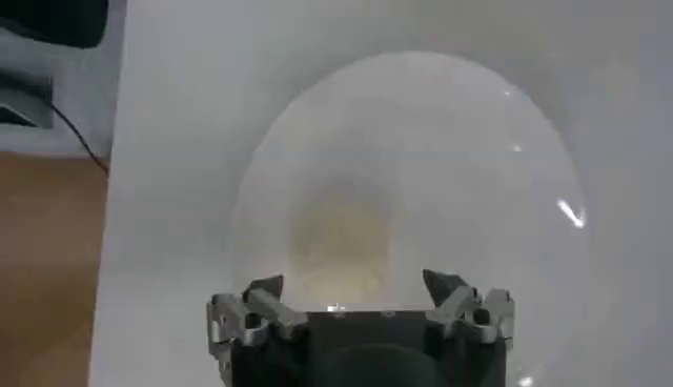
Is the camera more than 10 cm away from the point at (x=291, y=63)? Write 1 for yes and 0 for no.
1

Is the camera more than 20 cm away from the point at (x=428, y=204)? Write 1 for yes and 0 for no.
1

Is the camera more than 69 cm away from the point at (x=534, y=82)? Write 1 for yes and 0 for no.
0

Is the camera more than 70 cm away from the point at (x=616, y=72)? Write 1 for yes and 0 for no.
0

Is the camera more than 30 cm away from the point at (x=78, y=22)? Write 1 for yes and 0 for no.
1

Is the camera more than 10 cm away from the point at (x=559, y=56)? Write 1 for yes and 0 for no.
1

